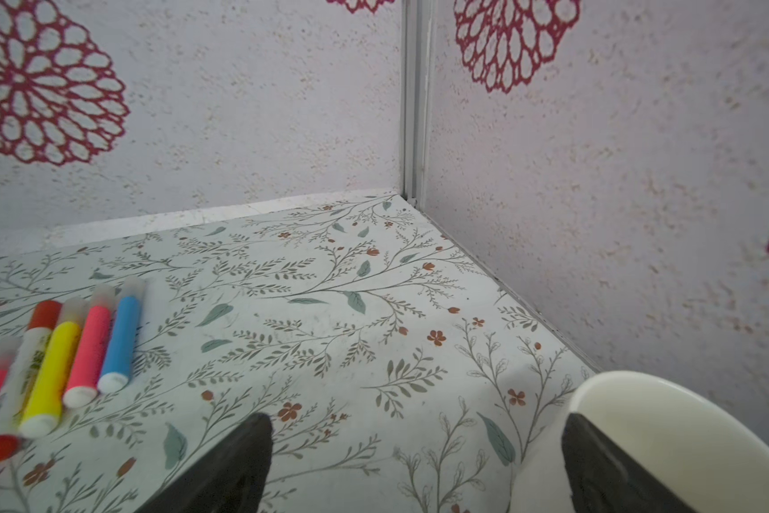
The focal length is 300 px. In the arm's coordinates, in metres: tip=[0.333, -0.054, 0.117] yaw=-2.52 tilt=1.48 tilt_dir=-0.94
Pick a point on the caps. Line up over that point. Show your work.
Caps: at (132, 286)
Spot straight below the gripper: below the image
Gap right in the image ≈ -0.284 m
Gap up in the image ≈ 0.187 m
Image right, in the arm's axes = (cos(yaw), sin(yaw)) = (cos(-2.52), sin(-2.52)) = (-0.813, -0.582)
Image up, in the arm's axes = (-sin(yaw), cos(yaw)) = (0.582, -0.813)
Move = gap right * image right + gap up * image up = -0.284 * (-0.813, -0.582) + 0.187 * (0.582, -0.813) = (0.340, 0.013) m
Target = tip + move = (0.333, -0.054) + (0.340, 0.013) = (0.673, -0.041) m
Distance to move = sqrt(0.340^2 + 0.013^2) = 0.340 m
Lined up already (within 0.02 m)? 0.340 >= 0.02, so no
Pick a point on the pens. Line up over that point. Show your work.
Pens: at (86, 352)
Spot straight below the gripper: below the image
Gap right in the image ≈ -0.250 m
Gap up in the image ≈ 0.105 m
Image right, in the arm's axes = (cos(yaw), sin(yaw)) = (cos(-2.52), sin(-2.52)) = (-0.813, -0.582)
Image up, in the arm's axes = (-sin(yaw), cos(yaw)) = (0.582, -0.813)
Move = gap right * image right + gap up * image up = -0.250 * (-0.813, -0.582) + 0.105 * (0.582, -0.813) = (0.264, 0.060) m
Target = tip + move = (0.333, -0.054) + (0.264, 0.060) = (0.597, 0.006) m
Distance to move = sqrt(0.264^2 + 0.060^2) = 0.271 m
Lined up already (within 0.02 m)? 0.271 >= 0.02, so no
